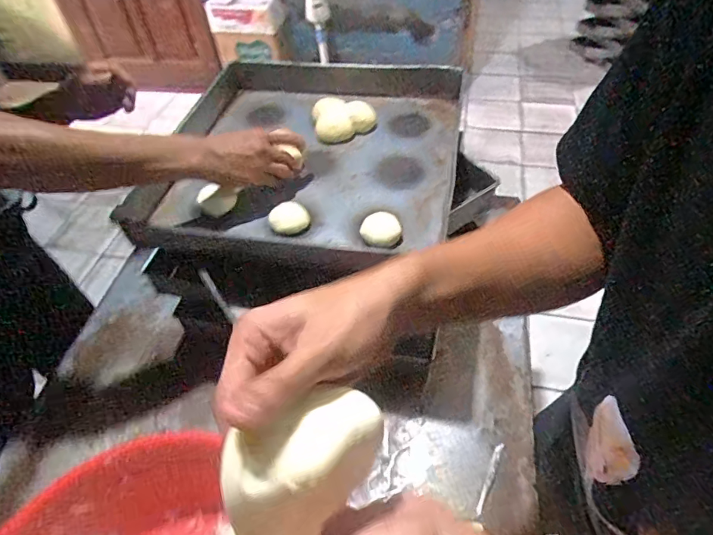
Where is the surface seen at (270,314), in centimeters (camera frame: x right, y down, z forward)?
(-5.1, 2.8, 27.1)

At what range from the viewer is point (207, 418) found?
74.5 centimetres

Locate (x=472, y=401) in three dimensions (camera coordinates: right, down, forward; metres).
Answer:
(0.187, 0.215, 0.738)

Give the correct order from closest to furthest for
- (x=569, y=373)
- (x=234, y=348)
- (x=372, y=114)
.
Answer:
(x=234, y=348) → (x=372, y=114) → (x=569, y=373)

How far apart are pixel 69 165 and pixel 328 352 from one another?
491 mm

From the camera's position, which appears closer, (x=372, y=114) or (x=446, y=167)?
(x=446, y=167)

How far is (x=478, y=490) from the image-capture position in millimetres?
643

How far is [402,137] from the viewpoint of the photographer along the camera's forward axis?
789 millimetres

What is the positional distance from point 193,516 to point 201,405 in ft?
0.552

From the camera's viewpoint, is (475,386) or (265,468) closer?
(265,468)

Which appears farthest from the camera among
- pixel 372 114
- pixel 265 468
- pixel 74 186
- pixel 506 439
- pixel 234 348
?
pixel 372 114

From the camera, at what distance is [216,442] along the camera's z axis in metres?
0.614

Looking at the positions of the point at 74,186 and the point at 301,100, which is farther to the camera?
the point at 301,100

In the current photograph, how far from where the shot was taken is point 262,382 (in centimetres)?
23.5

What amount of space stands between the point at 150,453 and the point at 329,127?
562mm

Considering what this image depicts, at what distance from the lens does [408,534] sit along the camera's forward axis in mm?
235

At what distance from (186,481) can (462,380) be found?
0.438 metres

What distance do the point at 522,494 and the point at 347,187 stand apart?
515 millimetres

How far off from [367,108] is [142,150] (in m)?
0.397

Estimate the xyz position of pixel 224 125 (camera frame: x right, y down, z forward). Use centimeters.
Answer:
(-24.4, -26.2, 84.4)

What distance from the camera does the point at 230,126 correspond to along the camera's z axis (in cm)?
86.6

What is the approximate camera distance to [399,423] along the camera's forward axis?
70.8 cm

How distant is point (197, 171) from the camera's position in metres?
0.632
